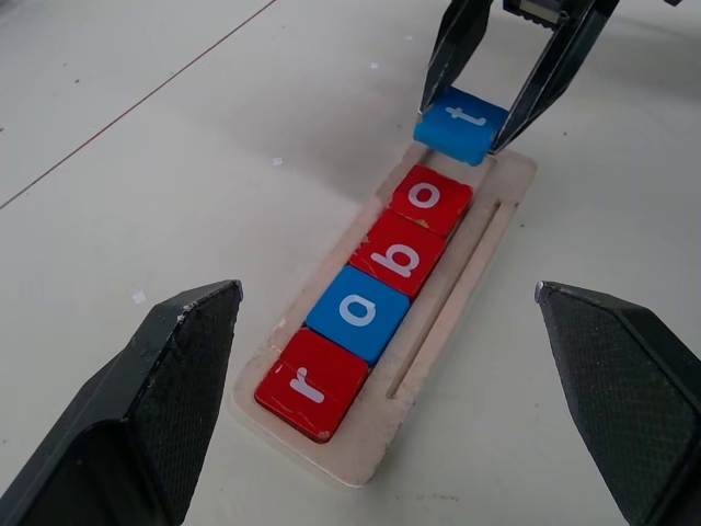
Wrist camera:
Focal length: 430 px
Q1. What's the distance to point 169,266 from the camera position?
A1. 18.6 centimetres.

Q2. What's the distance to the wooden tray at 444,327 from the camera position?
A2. 17.0 centimetres.

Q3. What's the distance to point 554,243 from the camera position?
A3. 19.0 centimetres.

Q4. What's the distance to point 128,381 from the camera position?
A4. 6.2 centimetres.

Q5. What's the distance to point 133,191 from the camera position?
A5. 20.5 centimetres.

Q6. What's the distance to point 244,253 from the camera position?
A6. 19.0 centimetres.

